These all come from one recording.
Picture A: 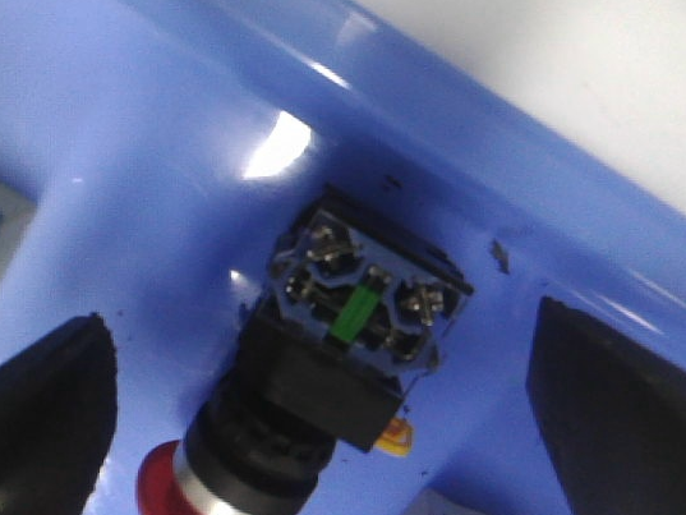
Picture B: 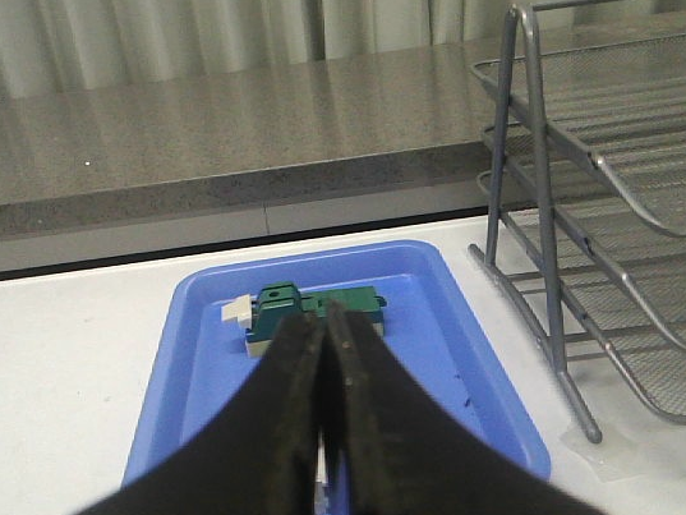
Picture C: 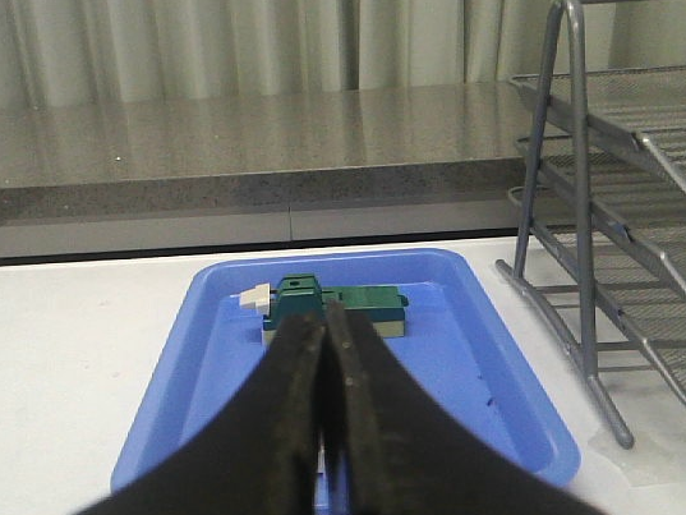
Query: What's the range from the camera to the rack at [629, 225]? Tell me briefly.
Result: Around 15.5 inches.
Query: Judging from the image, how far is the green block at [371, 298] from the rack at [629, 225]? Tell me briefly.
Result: Best guess: 8.7 inches.
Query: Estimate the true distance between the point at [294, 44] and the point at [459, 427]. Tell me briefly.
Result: Just about 47.9 inches.
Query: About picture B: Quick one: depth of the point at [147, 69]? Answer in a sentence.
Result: That's 46.6 inches.
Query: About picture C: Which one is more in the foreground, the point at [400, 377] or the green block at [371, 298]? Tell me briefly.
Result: The point at [400, 377], it seems.
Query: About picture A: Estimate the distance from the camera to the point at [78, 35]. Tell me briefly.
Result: Maybe 5.5 inches.
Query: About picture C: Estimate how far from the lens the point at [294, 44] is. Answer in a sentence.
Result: It's roughly 47.5 inches from the lens.
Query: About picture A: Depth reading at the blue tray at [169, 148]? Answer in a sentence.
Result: The blue tray at [169, 148] sits about 5.8 inches away.
